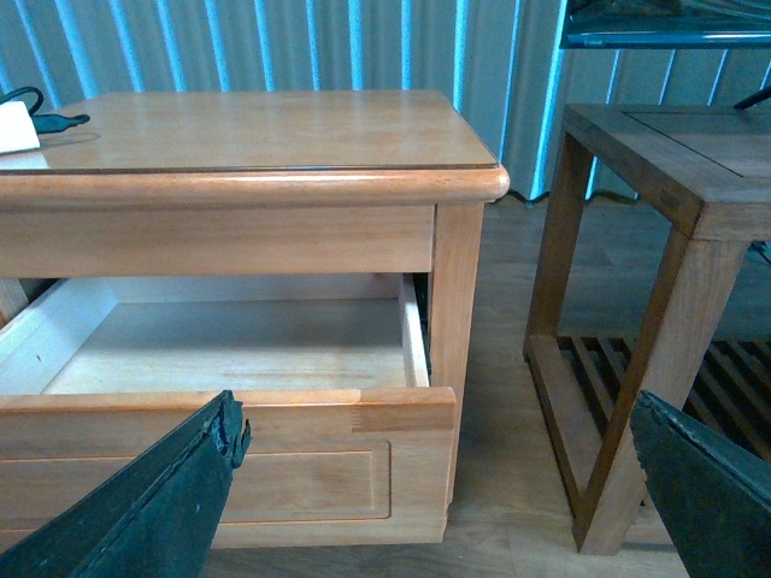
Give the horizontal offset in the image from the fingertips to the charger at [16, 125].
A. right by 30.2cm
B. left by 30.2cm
B

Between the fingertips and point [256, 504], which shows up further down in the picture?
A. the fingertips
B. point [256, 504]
B

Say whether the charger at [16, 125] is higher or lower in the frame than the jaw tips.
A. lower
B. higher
B

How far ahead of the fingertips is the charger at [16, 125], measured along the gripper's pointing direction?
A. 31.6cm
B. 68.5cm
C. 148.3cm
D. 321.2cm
A

